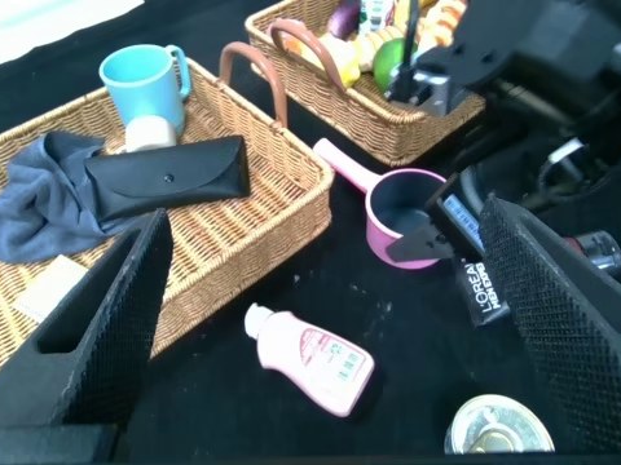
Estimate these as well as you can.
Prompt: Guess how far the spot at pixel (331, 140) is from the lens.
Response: 523 mm

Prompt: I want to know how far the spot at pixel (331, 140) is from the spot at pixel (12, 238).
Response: 369 mm

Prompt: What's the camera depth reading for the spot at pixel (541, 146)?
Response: 236 mm

